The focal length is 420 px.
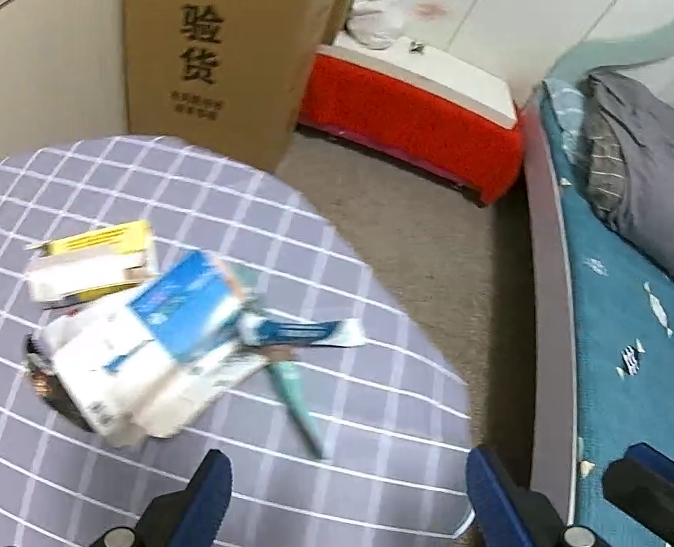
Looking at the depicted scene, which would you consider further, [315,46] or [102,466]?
[315,46]

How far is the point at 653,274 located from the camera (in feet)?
3.325

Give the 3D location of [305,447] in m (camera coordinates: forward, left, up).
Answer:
(0.257, 0.021, -0.113)

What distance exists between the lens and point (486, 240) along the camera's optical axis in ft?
4.742

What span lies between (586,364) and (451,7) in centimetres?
125.4

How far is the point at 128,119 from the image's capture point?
3.503ft

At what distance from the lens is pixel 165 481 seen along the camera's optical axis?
0.222m

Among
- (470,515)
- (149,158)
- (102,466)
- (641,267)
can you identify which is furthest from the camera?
(641,267)

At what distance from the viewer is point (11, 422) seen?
0.209 metres

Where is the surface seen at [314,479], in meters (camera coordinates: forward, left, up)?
(0.247, 0.015, -0.132)

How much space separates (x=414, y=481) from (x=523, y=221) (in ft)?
4.999

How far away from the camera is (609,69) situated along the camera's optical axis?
1.177 meters

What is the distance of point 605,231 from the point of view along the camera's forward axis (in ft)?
3.317

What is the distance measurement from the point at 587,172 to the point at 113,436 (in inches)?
50.72

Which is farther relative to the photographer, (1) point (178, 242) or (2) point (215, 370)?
(1) point (178, 242)

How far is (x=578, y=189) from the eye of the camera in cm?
106.9

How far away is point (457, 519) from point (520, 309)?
119.6cm

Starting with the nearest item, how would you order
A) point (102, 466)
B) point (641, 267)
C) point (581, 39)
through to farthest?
1. point (102, 466)
2. point (641, 267)
3. point (581, 39)

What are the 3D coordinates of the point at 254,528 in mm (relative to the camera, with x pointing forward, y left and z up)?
(221, 53, -155)

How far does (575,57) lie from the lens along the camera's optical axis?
47.85 inches

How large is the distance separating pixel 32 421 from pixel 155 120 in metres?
1.031

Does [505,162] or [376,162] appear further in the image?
[376,162]

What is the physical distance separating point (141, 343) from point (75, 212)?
17.4 cm
